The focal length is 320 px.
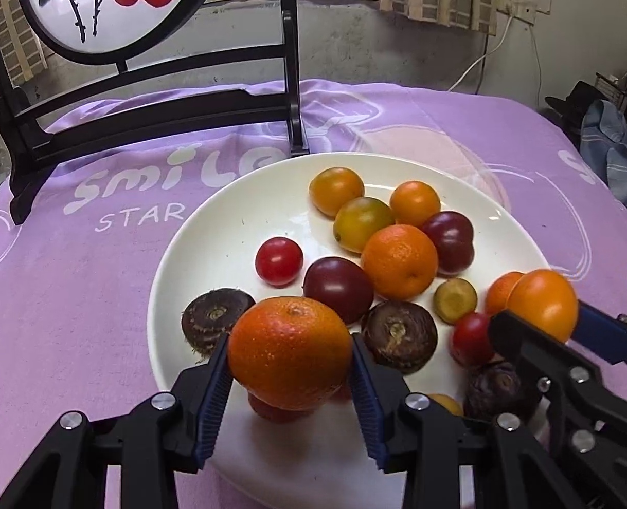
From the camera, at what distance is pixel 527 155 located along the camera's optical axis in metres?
0.311

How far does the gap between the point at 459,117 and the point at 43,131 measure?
1.825 ft

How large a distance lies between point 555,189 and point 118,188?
46.8 centimetres

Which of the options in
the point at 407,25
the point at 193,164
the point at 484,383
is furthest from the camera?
the point at 407,25

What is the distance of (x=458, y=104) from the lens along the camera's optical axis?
0.383 meters

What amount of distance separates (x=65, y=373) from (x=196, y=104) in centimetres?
27.7

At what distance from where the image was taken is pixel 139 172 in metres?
0.285

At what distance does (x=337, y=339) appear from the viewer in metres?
0.104

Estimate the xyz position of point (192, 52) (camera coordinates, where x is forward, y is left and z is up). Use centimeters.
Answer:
(73.6, 34.0, 59.7)

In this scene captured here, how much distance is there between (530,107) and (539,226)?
107.3 cm

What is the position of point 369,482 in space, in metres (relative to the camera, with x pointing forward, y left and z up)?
(0.118, -0.028, -0.106)

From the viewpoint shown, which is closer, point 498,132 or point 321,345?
point 321,345

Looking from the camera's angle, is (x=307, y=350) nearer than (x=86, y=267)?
Yes

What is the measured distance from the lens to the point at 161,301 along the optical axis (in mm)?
159

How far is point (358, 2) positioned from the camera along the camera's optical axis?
0.676m

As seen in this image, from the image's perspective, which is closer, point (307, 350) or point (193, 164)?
point (307, 350)

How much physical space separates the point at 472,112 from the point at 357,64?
1.973ft

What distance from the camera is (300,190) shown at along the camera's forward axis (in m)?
0.243

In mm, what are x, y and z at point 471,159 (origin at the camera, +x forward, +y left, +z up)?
(293, -168, 100)

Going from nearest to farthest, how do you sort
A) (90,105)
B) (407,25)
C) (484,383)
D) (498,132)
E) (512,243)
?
1. (484,383)
2. (512,243)
3. (498,132)
4. (90,105)
5. (407,25)

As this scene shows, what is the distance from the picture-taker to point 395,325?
157 mm

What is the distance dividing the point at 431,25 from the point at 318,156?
0.852m

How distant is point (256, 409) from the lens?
0.132 m
